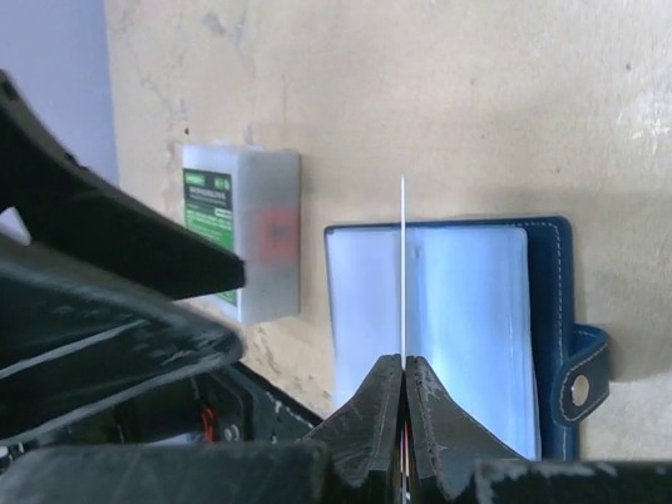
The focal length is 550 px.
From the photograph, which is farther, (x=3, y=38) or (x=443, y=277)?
(x=3, y=38)

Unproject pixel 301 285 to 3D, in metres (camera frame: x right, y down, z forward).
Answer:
(-0.021, 0.022, 0.359)

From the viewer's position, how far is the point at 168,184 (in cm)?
54.3

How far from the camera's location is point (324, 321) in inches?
13.50

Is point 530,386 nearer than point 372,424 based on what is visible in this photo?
No

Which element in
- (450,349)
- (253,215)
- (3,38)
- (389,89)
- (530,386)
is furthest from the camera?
(3,38)

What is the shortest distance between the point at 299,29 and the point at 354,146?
86mm

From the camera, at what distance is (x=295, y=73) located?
13.33 inches

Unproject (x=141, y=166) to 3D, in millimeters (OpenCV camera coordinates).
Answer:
(-200, -89, 605)

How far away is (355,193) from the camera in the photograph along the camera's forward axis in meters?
0.301

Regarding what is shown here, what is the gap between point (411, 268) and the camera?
0.257 metres

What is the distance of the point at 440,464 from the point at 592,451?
0.155 meters

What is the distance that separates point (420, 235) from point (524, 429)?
0.318 ft

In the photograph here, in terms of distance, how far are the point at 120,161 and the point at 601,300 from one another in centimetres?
60.1

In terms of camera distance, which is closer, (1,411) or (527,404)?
(1,411)

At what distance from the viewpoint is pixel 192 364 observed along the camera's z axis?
0.630ft

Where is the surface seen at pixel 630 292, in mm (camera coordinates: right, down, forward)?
(102, 14, 176)

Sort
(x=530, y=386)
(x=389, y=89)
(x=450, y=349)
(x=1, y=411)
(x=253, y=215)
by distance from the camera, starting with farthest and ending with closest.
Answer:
(x=253, y=215)
(x=389, y=89)
(x=450, y=349)
(x=530, y=386)
(x=1, y=411)

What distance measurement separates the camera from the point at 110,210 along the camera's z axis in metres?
0.229

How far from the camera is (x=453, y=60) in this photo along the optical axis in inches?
9.20

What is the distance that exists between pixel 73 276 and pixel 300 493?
0.526 ft

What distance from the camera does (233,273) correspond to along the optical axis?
24.7 centimetres

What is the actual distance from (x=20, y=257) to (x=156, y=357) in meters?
0.050
